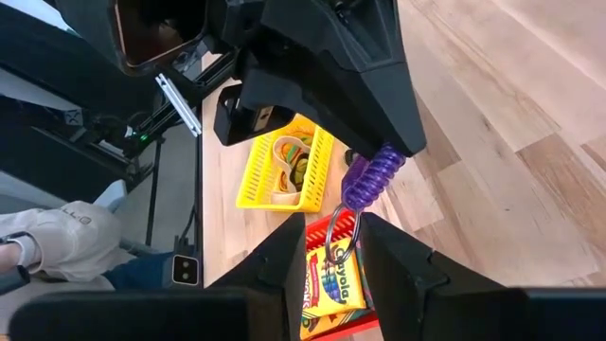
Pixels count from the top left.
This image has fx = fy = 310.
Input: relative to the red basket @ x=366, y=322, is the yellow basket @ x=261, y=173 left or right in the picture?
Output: left
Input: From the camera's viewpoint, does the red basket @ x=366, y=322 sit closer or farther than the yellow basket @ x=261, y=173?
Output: closer
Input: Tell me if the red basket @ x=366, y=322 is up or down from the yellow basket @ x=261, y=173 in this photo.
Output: down
